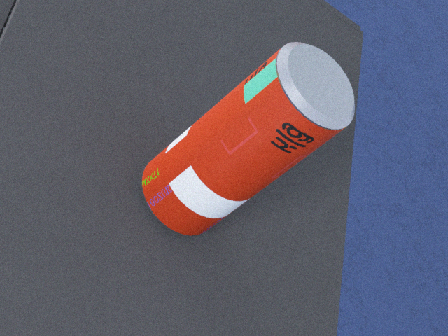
At what distance from the camera does the can at pixel 249,138 appear, in cm? Digits only.
Answer:
55.3
depth of the spot at pixel 86,141
[cm] Digits only.
Answer:
61.3
depth from camera for the spot at pixel 58,330
[cm] Digits only.
Answer:
53.7
